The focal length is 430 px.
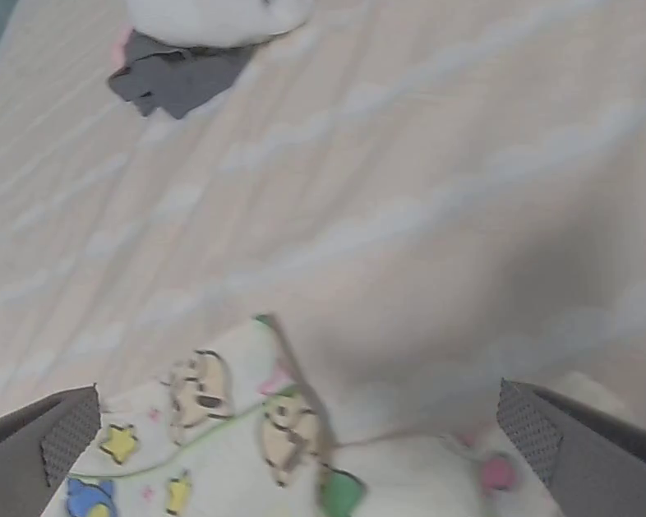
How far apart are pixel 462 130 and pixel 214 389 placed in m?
0.177

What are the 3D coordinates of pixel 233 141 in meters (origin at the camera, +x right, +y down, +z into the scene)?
(-0.057, -0.074, 0.260)

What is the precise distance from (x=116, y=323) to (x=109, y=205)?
0.101 metres

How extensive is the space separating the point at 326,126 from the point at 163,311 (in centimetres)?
14.4

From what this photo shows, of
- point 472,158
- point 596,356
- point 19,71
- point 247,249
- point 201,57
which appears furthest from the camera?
point 19,71

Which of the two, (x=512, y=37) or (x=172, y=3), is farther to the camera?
(x=172, y=3)

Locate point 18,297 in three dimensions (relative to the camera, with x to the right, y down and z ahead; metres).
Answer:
(-0.271, 0.044, 0.331)

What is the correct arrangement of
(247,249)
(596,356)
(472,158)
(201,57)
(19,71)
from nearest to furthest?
1. (596,356)
2. (472,158)
3. (247,249)
4. (201,57)
5. (19,71)

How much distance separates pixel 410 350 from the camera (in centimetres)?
17.9

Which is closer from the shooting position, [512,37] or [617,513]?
[617,513]

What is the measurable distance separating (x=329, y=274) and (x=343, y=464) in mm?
85

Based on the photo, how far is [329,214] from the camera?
0.707ft

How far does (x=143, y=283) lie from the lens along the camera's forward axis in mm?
256

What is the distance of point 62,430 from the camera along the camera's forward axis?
78 mm

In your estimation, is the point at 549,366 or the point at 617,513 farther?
the point at 549,366

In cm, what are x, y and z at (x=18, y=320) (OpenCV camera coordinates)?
(-26.0, 6.3, 31.8)

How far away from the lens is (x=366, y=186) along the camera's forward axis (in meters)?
0.212

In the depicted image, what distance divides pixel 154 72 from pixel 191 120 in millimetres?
50

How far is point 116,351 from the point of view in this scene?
0.249 m

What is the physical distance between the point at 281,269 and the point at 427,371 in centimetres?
8.7

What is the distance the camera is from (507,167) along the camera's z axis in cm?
18.2

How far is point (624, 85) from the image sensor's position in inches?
6.52

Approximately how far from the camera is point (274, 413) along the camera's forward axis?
19.0 cm
